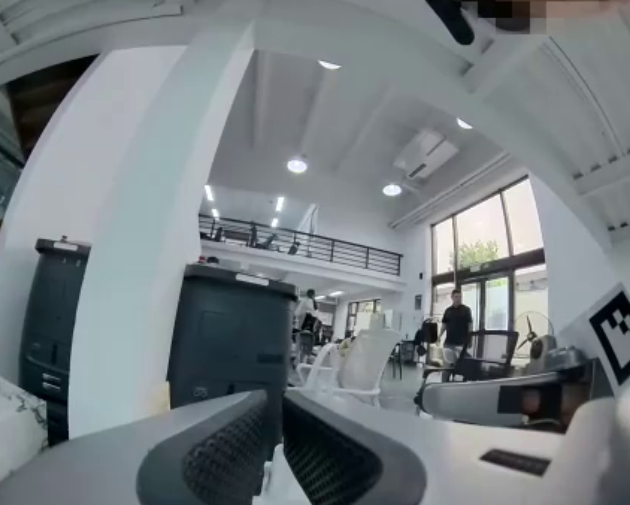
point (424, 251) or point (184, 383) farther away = Point (424, 251)
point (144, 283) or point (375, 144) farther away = Point (375, 144)
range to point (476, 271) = 5.29 m
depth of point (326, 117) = 5.28 m
